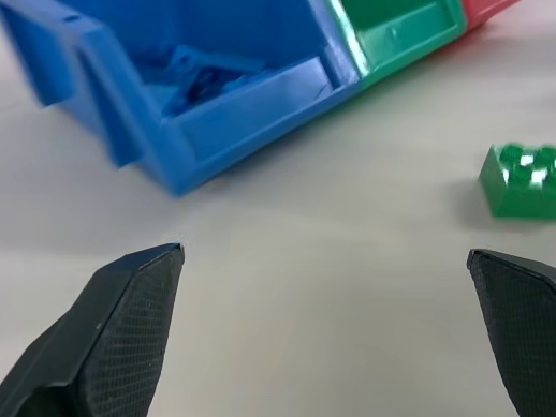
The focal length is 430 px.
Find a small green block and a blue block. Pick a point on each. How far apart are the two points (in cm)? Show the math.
Small green block: at (528, 182), depth ~ 18.7 cm
Blue block: at (189, 72), depth ~ 24.7 cm
Gap in the image plane ~ 18.1 cm
Depth gap = 24.7 - 18.7 = 6.0 cm
Total distance = sqrt(gap in the image plane**2 + depth gap**2) = sqrt(18.1**2 + 6.0**2) = 19.1 cm
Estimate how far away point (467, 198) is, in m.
0.205
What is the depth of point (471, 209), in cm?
20.0
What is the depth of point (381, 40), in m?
0.243
